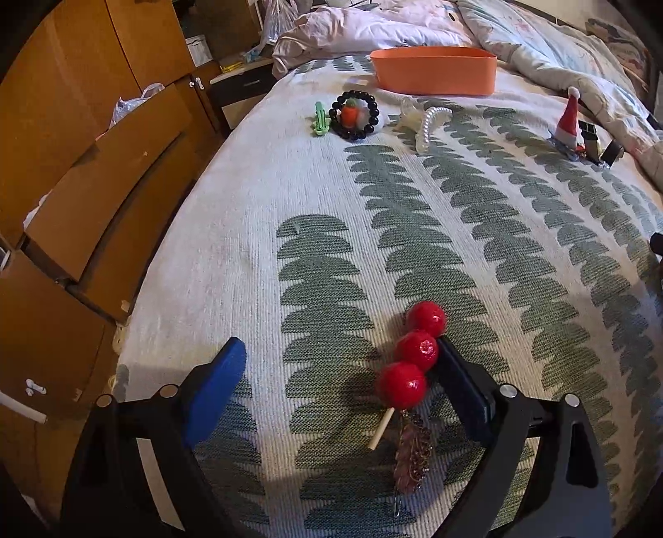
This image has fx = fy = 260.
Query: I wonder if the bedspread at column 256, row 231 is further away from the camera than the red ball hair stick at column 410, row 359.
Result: Yes
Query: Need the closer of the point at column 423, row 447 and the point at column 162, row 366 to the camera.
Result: The point at column 423, row 447
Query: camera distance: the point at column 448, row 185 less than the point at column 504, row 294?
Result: No
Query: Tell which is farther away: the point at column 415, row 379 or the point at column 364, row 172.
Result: The point at column 364, row 172
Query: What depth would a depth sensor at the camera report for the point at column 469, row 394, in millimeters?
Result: 71 mm
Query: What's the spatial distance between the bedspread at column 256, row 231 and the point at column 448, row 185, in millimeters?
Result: 144 mm
